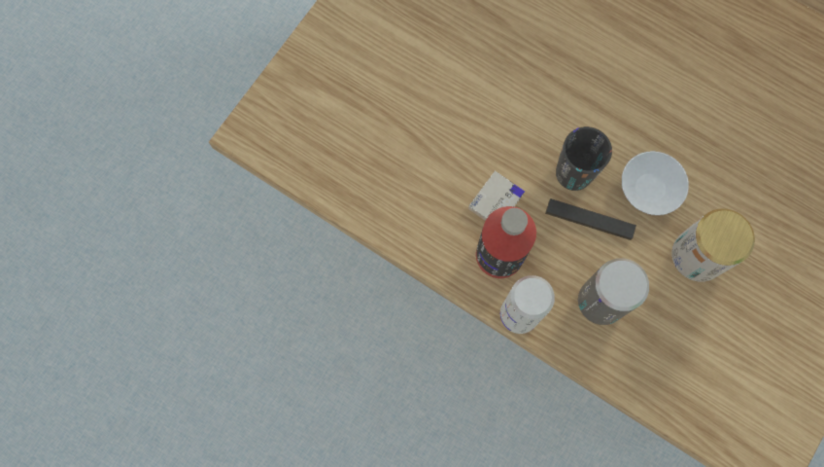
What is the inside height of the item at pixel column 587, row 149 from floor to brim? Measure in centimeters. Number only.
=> 9.1
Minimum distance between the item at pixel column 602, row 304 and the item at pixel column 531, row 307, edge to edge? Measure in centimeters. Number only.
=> 5.4
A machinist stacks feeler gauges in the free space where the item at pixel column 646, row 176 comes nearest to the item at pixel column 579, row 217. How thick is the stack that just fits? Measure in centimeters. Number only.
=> 2.1
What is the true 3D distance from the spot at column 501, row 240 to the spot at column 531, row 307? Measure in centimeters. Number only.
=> 8.8
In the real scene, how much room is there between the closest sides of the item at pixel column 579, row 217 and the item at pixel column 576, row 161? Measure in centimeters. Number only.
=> 2.3
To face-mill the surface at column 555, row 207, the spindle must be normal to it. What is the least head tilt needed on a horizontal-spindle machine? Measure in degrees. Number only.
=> 89
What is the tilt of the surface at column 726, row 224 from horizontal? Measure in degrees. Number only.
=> 0
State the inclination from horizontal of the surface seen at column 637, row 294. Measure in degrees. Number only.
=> 1
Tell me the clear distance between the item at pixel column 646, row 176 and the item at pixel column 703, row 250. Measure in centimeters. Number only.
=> 3.1
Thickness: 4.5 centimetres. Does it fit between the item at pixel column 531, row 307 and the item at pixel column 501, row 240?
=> No
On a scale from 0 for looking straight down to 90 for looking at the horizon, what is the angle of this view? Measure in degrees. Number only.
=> 15
